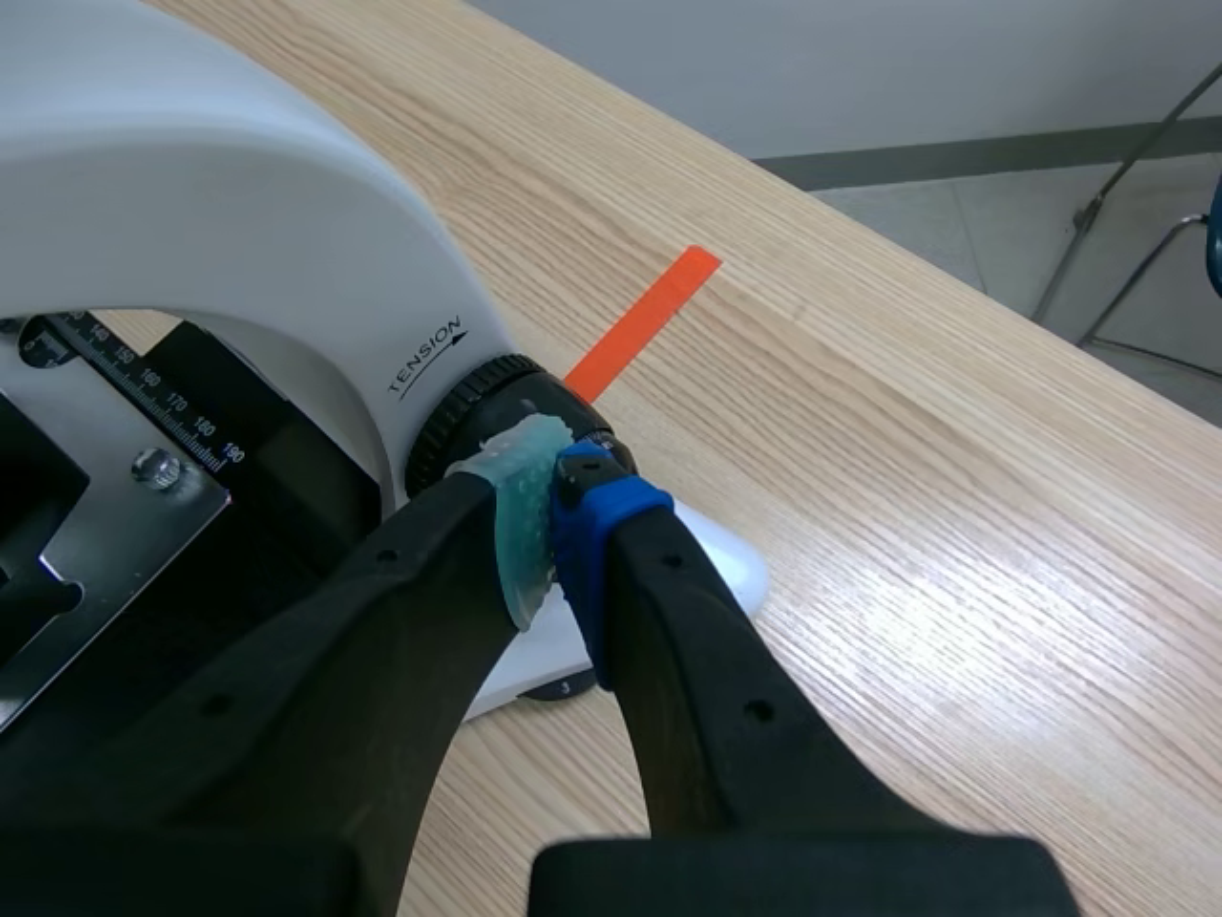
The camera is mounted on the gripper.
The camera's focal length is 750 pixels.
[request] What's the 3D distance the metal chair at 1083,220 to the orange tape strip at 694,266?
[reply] The distance from the metal chair at 1083,220 to the orange tape strip at 694,266 is 1313 millimetres.
